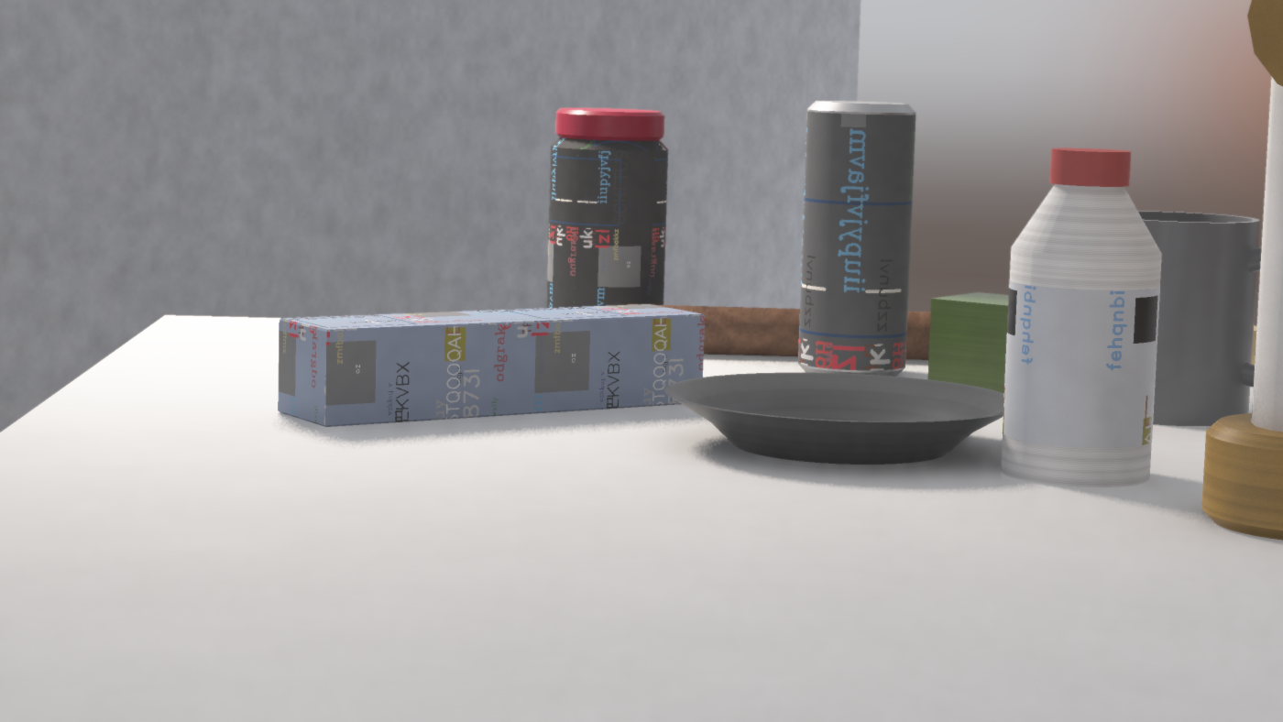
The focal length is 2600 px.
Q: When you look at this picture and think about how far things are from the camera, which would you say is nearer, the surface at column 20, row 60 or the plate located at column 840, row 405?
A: plate located at column 840, row 405
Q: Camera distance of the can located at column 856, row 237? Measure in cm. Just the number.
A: 125.8
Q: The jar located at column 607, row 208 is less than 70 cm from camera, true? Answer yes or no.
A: No.
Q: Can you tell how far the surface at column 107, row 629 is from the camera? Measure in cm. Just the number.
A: 70.3
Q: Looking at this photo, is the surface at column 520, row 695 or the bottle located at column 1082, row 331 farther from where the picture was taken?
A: bottle located at column 1082, row 331
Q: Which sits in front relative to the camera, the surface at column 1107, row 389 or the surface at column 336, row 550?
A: surface at column 336, row 550
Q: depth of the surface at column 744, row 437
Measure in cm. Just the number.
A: 102.5
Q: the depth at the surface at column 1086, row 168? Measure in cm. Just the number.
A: 97.6
